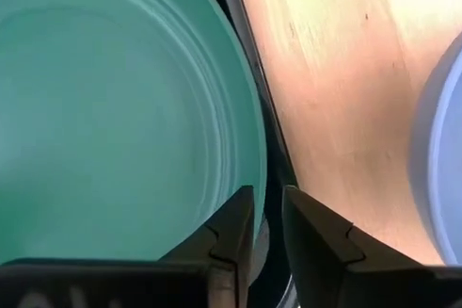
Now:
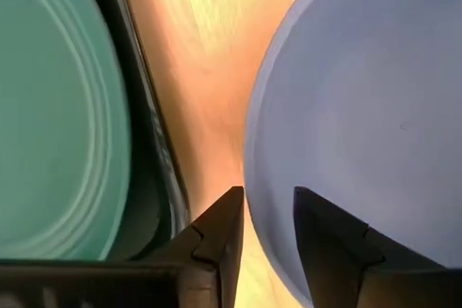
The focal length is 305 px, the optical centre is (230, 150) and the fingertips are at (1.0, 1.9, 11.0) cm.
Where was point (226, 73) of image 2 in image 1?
[334, 106]
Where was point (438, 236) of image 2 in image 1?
out of view
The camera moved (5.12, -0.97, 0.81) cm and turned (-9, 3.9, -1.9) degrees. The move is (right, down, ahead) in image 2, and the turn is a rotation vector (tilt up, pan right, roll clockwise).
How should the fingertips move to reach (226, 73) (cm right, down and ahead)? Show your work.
In image 1: (334, 106)
Lens distortion: small
Without the rotation = (334, 106) rotated by (9, -3.9, 1.9) degrees = (317, 60)
Parallax in x = 317 - 226 = 91 px
Pixels from centre = 317 - 230 = 87 px
Depth = (focal length * move right - pixels from centre * move ahead) / parallax = (305 * 5.12 - 87 * 0.81) / 91 = (1561.6 - 70.47) / 91 = 1491.13 / 91 = 16.4 cm
Right of the camera = (x - centre x) * depth / focal length = (226 - 230) * 16.4 / 305 = -0.2 cm
Down from the camera = (y - centre y) * depth / focal length = (73 - 150) * 16.4 / 305 = -4.1 cm
From the fingertips = (right, down, depth) - fingertips = (-0.2, -4.1, 16.4) - (1.0, 1.9, 11.0) = (-1.2, -6.0, 5.4) cm
If I closed now, would that point be between the fingertips? no
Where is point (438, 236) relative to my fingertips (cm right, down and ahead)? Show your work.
In image 1: out of view, so can't triangulate
Estimated depth ≈ 14.3 cm
Right of the camera ≈ 9.9 cm
Down from the camera ≈ 4.1 cm
From the fingertips = (right, down, depth) - fingertips = (9.9, 4.1, 14.3) - (1.0, 1.9, 11.0) = (8.9, 2.2, 3.3) cm
If I closed now, would that point be between the fingertips? no
